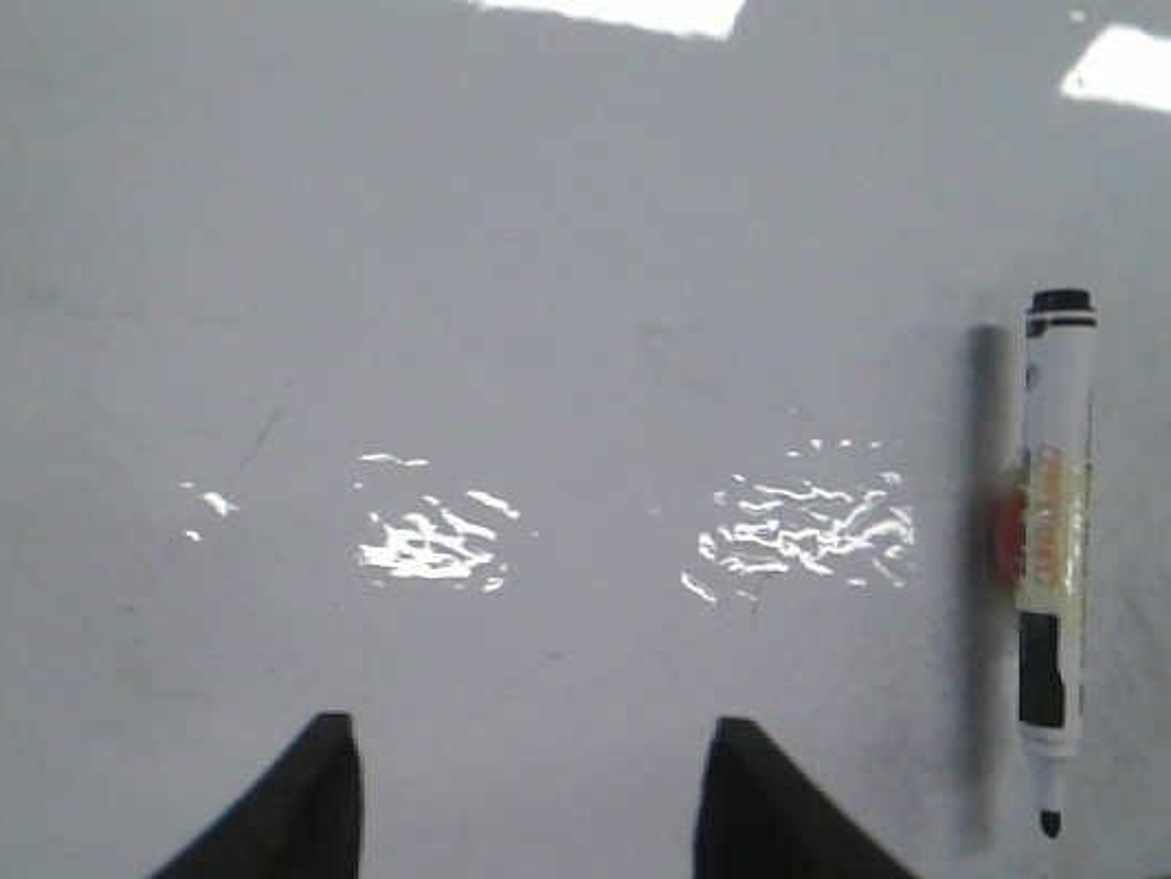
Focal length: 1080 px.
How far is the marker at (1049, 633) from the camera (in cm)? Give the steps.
Actual size ≈ 13.9 cm
Edges: (1043, 829), (1061, 291)
Size in the image = √((1061 − 1043)² + (829 − 291)²) = 538 px
Distance = focal length × actual size ÷ size in the image = 1080 × 13.9 ÷ 538 = 27.9 cm
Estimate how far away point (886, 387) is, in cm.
27.7
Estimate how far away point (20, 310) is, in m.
0.204
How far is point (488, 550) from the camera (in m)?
0.240
